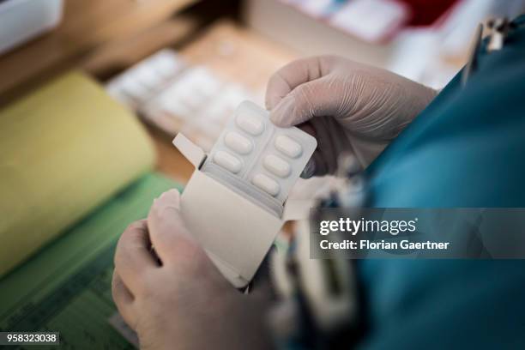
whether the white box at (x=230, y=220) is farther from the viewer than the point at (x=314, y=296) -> yes
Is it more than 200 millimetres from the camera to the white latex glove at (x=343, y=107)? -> yes
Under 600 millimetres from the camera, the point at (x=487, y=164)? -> yes
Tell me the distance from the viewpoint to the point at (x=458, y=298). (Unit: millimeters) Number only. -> 309
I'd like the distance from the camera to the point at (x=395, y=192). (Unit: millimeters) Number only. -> 349
